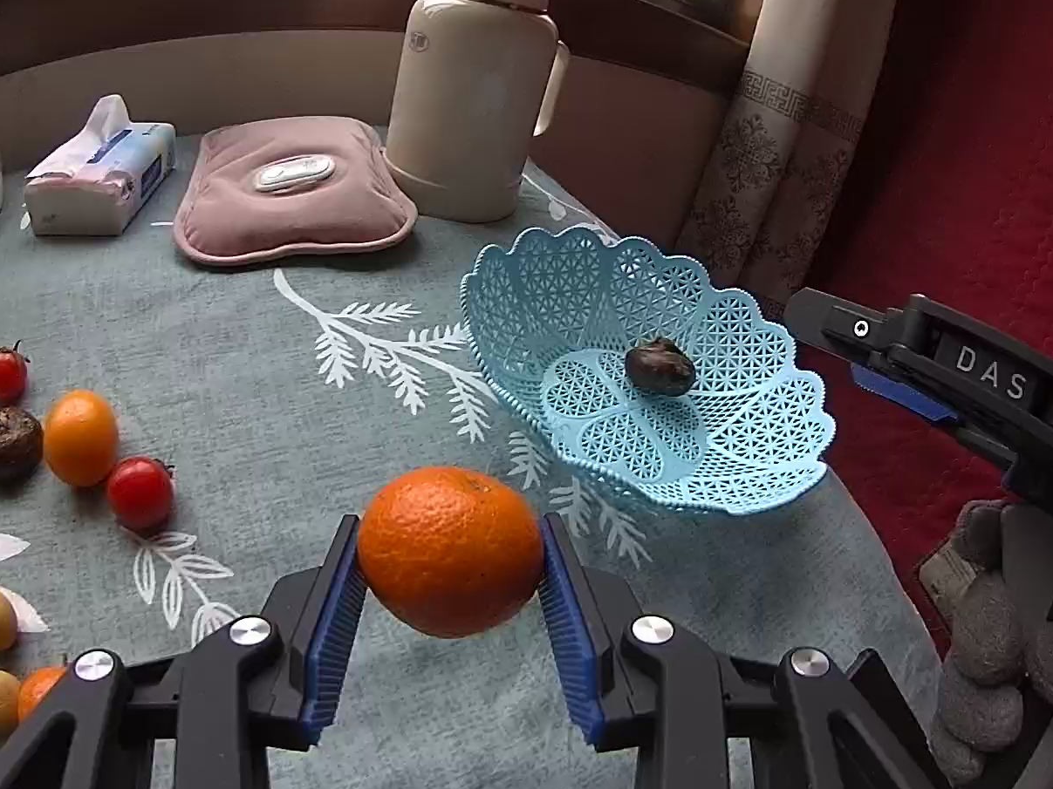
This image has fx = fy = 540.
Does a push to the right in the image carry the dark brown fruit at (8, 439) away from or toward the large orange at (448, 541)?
toward

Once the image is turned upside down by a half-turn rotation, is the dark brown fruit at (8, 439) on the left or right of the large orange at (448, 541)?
right

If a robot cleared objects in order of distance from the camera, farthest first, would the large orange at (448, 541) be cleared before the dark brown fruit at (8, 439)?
no

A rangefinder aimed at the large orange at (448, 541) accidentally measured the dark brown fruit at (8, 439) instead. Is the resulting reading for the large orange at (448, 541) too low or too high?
too high

